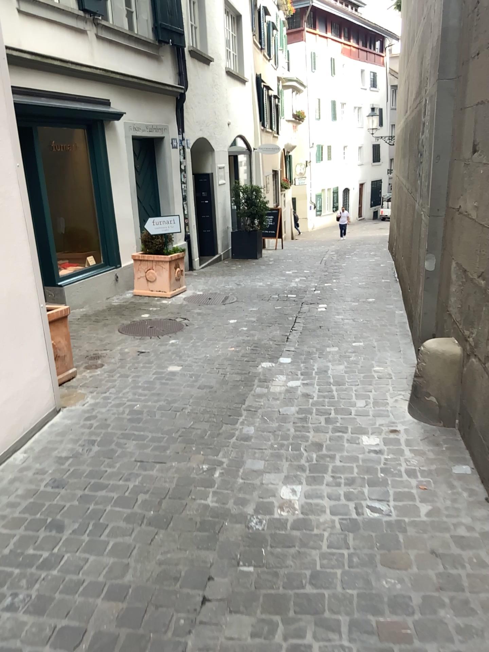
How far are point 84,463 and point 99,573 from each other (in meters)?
0.90

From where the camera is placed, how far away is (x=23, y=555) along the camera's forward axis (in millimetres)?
2186

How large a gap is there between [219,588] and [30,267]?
2037 mm

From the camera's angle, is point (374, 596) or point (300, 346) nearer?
point (374, 596)

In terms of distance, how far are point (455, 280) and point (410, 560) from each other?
1.97 metres

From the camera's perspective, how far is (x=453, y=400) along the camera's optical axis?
123 inches

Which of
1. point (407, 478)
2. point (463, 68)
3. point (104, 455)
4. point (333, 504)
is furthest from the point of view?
point (463, 68)

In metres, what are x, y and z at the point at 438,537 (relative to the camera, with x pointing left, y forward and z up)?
(-0.79, 2.20, -0.89)

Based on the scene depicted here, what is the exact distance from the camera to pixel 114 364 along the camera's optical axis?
4434mm

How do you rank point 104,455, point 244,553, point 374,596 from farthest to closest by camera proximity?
1. point 104,455
2. point 244,553
3. point 374,596

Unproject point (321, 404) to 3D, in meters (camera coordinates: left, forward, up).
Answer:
(-0.51, 3.57, -0.57)

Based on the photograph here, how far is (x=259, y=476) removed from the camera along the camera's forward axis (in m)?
2.76

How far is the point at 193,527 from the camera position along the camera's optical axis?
2361mm

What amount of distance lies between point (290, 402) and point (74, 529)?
171cm

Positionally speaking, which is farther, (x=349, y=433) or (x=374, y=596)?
(x=349, y=433)

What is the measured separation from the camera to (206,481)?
272cm

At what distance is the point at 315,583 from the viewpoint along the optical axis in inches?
79.0

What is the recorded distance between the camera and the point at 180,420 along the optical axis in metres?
3.42

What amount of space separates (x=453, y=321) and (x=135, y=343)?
9.13 feet

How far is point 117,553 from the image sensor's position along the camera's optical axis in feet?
7.21

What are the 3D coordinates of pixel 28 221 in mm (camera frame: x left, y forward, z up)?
(1250, 3146, 564)

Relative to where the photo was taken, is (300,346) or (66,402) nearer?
(66,402)

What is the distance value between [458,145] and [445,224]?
1.65 feet
